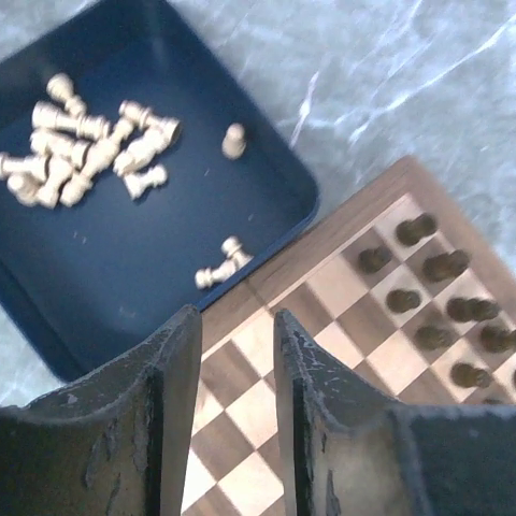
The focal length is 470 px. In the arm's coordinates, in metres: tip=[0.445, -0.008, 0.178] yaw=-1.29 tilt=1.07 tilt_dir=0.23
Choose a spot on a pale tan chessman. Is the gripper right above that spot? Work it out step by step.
Pale tan chessman: pixel (232, 142)
Spot straight below the gripper: (224, 330)
Offset right in the image ≈ 0.002 m
Offset up in the image ≈ 0.123 m
Image right, in the arm's axes = (cos(yaw), sin(yaw)) = (cos(-1.29), sin(-1.29)) = (0.277, -0.961)
Image up, in the arm's axes = (-sin(yaw), cos(yaw)) = (0.961, 0.277)
Move = offset right · image right + offset up · image up = 0.002 · (0.277, -0.961) + 0.123 · (0.961, 0.277) = (0.119, 0.032) m
Target = tip + move = (0.445, -0.008) + (0.119, 0.032) = (0.564, 0.024) m
Length of the move = √(0.119² + 0.032²) = 0.123 m
Lined up (within 0.02 m)? 0.123 ≥ 0.02, so no
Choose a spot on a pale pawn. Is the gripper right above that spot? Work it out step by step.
Pale pawn: pixel (138, 182)
Spot straight below the gripper: (224, 330)
Offset right in the image ≈ -0.060 m
Offset up in the image ≈ 0.096 m
Image right, in the arm's axes = (cos(yaw), sin(yaw)) = (cos(-1.29), sin(-1.29)) = (0.277, -0.961)
Image up, in the arm's axes = (-sin(yaw), cos(yaw)) = (0.961, 0.277)
Move = offset right · image right + offset up · image up = -0.060 · (0.277, -0.961) + 0.096 · (0.961, 0.277) = (0.076, 0.084) m
Target = tip + move = (0.445, -0.008) + (0.076, 0.084) = (0.521, 0.076) m
Length of the move = √(0.076² + 0.084²) = 0.113 m
Lined up (within 0.02 m)? 0.113 ≥ 0.02, so no
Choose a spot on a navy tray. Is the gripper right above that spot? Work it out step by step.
Navy tray: pixel (87, 268)
Spot straight below the gripper: (224, 330)
Offset right in the image ≈ -0.091 m
Offset up in the image ≈ 0.040 m
Image right, in the arm's axes = (cos(yaw), sin(yaw)) = (cos(-1.29), sin(-1.29)) = (0.277, -0.961)
Image up, in the arm's axes = (-sin(yaw), cos(yaw)) = (0.961, 0.277)
Move = offset right · image right + offset up · image up = -0.091 · (0.277, -0.961) + 0.040 · (0.961, 0.277) = (0.013, 0.099) m
Target = tip + move = (0.445, -0.008) + (0.013, 0.099) = (0.458, 0.091) m
Length of the move = √(0.013² + 0.099²) = 0.100 m
Lined up (within 0.02 m)? 0.100 ≥ 0.02, so no
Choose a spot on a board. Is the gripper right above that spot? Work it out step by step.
Board: pixel (312, 282)
Spot straight below the gripper: (224, 330)
Offset right in the image ≈ 0.055 m
Offset up in the image ≈ 0.032 m
Image right, in the arm's axes = (cos(yaw), sin(yaw)) = (cos(-1.29), sin(-1.29)) = (0.277, -0.961)
Image up, in the arm's axes = (-sin(yaw), cos(yaw)) = (0.961, 0.277)
Move = offset right · image right + offset up · image up = 0.055 · (0.277, -0.961) + 0.032 · (0.961, 0.277) = (0.046, -0.044) m
Target = tip + move = (0.445, -0.008) + (0.046, -0.044) = (0.491, -0.052) m
Length of the move = √(0.046² + (-0.044)²) = 0.064 m
Lined up (within 0.02 m)? 0.064 ≥ 0.02, so no
